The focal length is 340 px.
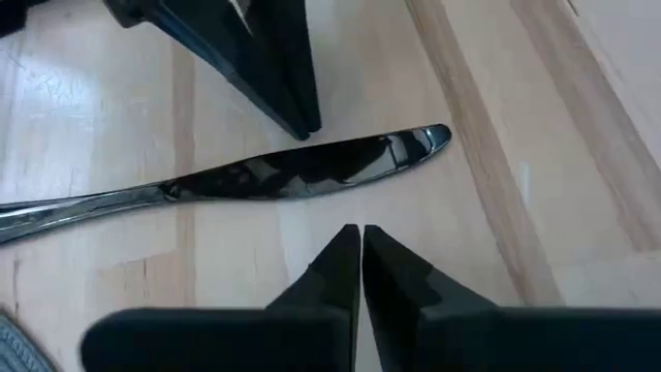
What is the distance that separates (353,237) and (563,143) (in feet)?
0.297

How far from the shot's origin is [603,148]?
119 mm

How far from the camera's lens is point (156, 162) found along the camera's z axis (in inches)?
6.13

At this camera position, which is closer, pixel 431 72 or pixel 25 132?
pixel 431 72

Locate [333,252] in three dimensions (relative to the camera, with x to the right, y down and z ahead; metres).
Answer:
(0.001, 0.016, 0.081)

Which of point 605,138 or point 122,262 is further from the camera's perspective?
point 122,262

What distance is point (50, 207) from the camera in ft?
0.515

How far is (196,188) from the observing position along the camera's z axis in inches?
5.58

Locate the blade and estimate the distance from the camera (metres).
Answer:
[301,171], 0.134 metres

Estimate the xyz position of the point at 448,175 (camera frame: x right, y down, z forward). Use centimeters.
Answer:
(4.6, -0.5, 12.7)

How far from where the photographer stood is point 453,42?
14.4cm

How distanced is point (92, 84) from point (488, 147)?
0.201 m

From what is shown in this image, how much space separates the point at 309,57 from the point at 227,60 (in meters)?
0.030

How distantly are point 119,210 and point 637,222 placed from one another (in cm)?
20.1

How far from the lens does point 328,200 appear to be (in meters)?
0.133

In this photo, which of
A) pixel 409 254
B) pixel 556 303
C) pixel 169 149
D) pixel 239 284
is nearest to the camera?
pixel 409 254

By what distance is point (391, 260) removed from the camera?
0.076m

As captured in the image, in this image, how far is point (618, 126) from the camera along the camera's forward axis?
12.0cm
